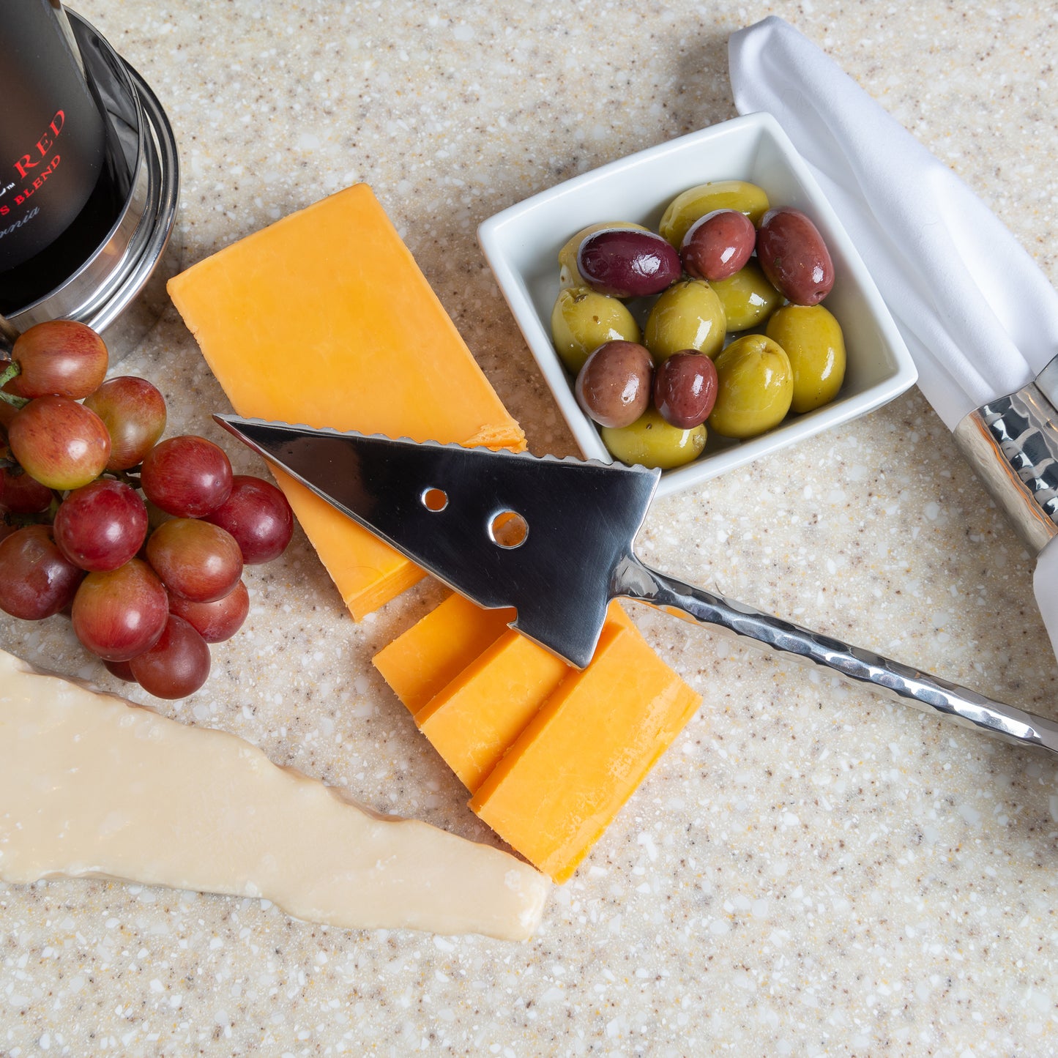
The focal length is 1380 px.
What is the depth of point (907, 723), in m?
0.349
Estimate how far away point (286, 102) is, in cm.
36.7
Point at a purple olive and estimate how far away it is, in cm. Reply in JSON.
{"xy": [627, 263], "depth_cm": 31.7}
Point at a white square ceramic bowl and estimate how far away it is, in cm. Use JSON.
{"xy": [646, 202], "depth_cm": 34.3}
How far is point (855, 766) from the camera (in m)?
0.347
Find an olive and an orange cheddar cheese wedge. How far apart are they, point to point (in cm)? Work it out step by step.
Olive: at (810, 352), depth: about 32.3 cm
Orange cheddar cheese wedge: at (340, 359), depth: about 33.1 cm
Difference in the image plane: about 11.2 cm
Depth difference = 33.1 - 32.3 = 0.8 cm
Straight-line distance = sqrt(difference in the image plane^2 + depth difference^2) = sqrt(11.2^2 + 0.8^2) = 11.2 cm
